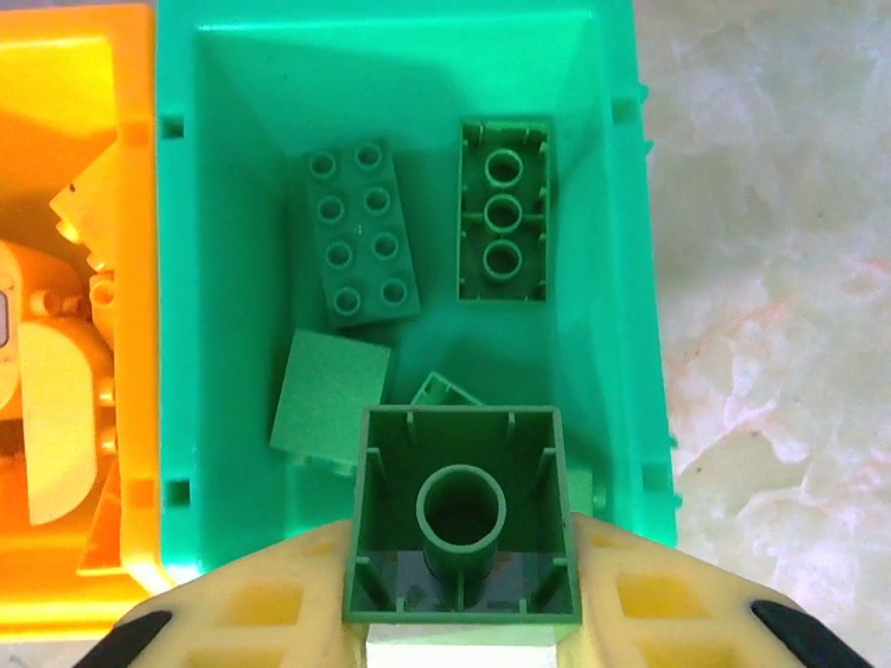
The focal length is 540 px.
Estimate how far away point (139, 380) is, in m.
0.131
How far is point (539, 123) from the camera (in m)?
0.187
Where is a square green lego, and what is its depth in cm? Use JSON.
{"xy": [462, 529], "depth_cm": 9.6}
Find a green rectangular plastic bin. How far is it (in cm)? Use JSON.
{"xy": [267, 82], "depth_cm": 15.9}
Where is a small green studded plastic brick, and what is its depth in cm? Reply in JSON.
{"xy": [357, 219], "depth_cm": 19.0}
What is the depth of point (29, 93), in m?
0.158
